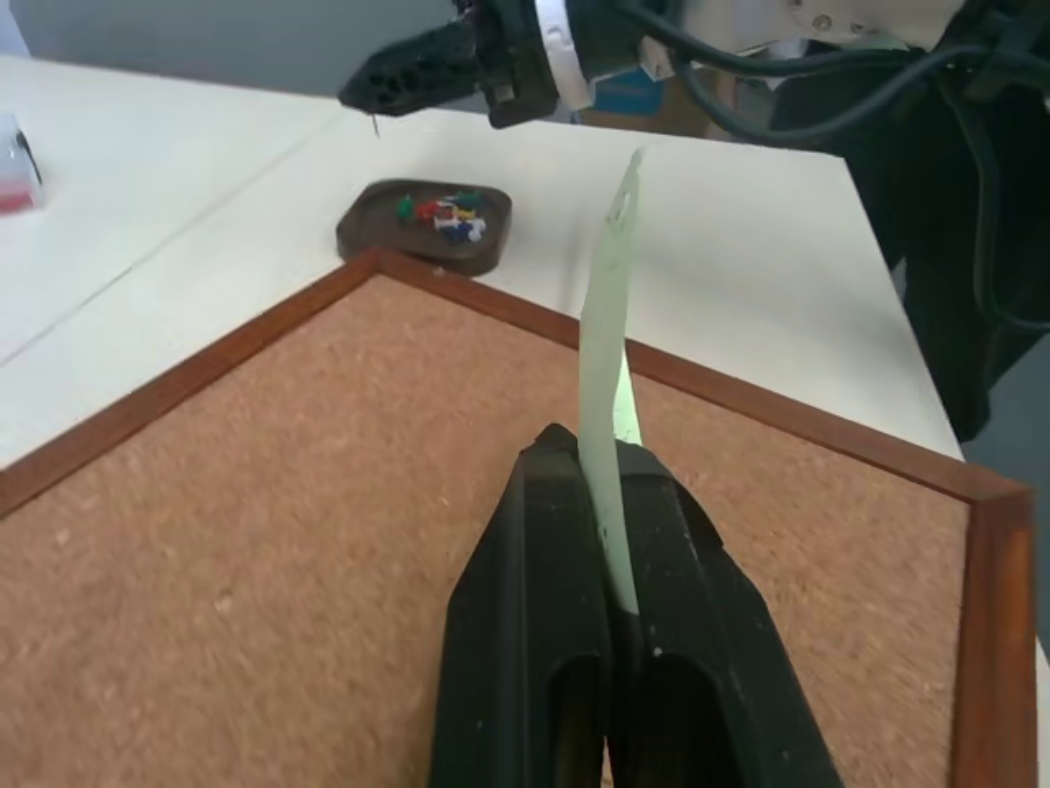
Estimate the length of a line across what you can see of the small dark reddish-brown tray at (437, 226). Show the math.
Real size: about 9.2 cm
Edge pixels: (345, 213), (508, 236)
Apparent size = sqrt((508 - 345)^2 + (236 - 213)^2) = 165 px
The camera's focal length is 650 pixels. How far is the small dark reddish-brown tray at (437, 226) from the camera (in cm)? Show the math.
Depth = focal length * real size / apparent size = 650 * 9.2 / 165 = 36.2 cm
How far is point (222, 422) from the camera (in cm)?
22.9
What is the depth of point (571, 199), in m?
0.412
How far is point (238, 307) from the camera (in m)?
0.302
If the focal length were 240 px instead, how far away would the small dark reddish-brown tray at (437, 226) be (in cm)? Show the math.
Depth = focal length * real size / apparent size = 240 * 9.2 / 165 = 13.4 cm
